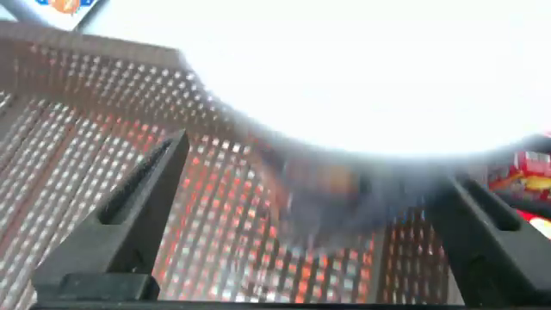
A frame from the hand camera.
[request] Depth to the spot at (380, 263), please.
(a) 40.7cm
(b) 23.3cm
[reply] b
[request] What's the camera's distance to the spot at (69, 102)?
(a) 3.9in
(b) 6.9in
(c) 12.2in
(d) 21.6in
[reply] c
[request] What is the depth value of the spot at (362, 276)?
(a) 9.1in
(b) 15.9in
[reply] a
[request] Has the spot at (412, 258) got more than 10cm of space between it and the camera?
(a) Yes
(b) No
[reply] a
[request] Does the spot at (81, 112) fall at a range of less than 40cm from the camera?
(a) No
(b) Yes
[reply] b
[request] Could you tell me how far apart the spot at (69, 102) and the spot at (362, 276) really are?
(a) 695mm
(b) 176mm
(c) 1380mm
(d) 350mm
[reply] d
